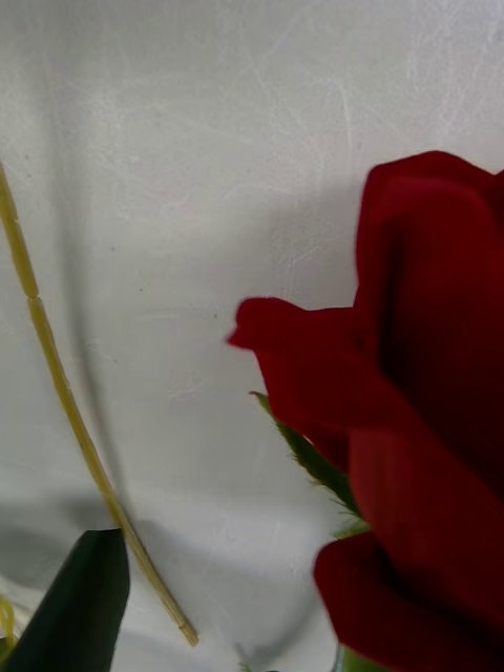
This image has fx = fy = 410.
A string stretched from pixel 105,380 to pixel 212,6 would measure 0.07 metres.
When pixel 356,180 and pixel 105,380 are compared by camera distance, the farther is pixel 105,380.
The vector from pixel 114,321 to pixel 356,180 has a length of 0.05 metres.
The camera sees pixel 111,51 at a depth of 0.07 metres.
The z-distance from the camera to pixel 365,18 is 0.06 metres.
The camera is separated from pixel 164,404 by 0.09 metres.
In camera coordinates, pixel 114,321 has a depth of 0.09 metres.
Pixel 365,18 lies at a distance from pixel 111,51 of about 0.04 metres.
